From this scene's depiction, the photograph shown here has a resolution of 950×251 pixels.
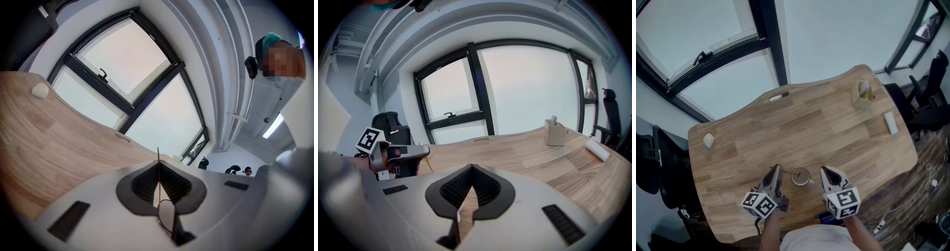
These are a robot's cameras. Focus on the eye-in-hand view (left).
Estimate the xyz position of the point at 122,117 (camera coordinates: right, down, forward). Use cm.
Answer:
(-36.7, -8.3, 74.2)

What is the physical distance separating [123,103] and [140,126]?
14.33 inches

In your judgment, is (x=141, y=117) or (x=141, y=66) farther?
(x=141, y=117)

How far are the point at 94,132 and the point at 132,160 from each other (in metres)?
0.21

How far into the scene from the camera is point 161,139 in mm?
1196

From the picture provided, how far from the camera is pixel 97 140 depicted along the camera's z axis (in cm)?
23.6

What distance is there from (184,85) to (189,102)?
12.79 inches

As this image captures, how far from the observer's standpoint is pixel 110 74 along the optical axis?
53.4 cm

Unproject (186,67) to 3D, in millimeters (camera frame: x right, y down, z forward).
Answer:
(391, -764, 791)

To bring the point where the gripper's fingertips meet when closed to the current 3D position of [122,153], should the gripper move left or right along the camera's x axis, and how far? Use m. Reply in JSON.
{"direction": "left", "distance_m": 0.166}

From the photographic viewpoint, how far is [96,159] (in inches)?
6.79

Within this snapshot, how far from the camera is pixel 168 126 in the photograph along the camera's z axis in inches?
45.88

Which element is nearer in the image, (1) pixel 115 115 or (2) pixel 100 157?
(2) pixel 100 157

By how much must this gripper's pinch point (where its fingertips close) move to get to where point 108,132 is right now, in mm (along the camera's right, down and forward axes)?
(-276, -19, 249)

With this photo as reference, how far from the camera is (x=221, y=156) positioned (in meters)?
2.61

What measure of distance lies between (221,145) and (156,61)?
11.590ft

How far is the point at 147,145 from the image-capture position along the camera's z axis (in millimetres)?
1097

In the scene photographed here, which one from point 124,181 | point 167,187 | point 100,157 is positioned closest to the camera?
point 124,181

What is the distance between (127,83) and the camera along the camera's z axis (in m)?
0.65

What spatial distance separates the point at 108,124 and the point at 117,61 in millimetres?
628

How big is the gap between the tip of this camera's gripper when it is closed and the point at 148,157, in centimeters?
40.2

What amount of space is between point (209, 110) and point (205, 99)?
0.857 feet

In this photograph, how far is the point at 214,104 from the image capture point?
1.04m

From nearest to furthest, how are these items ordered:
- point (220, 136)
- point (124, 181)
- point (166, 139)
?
point (124, 181), point (166, 139), point (220, 136)

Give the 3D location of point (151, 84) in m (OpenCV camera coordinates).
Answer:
(-0.071, -0.451, 0.736)

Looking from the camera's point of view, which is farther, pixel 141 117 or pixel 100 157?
pixel 141 117

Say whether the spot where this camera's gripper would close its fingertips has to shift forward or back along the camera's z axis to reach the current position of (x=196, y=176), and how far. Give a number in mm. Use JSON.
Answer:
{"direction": "back", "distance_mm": 55}
